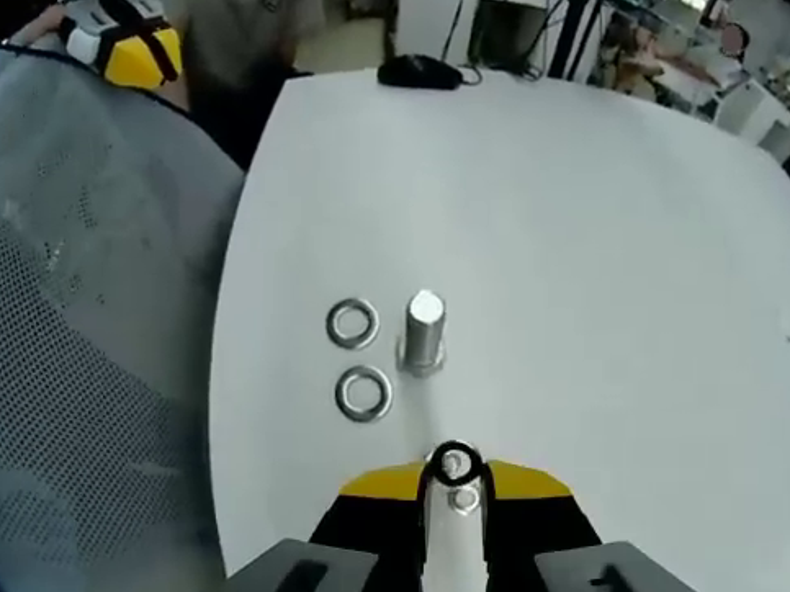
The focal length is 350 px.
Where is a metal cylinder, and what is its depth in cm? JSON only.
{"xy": [426, 311], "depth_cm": 16.3}
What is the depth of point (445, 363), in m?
0.223
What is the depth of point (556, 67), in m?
0.637
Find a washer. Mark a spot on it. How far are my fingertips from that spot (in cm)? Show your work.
Where the fingertips would meet: at (465, 454), depth ≈ 12.8 cm
Washer: at (349, 342), depth ≈ 22.3 cm
Ahead = object depth - fingertip depth = 22.3 - 12.8 = 9.5 cm
Right of the fingertips ≈ -6.9 cm
Down from the fingertips ≈ -3.6 cm
Straight-line distance = sqrt(ahead^2 + right^2 + down^2) = sqrt(9.5^2 + (-6.9)^2 + (-3.6)^2) = 12.3 cm
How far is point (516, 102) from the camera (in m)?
0.392
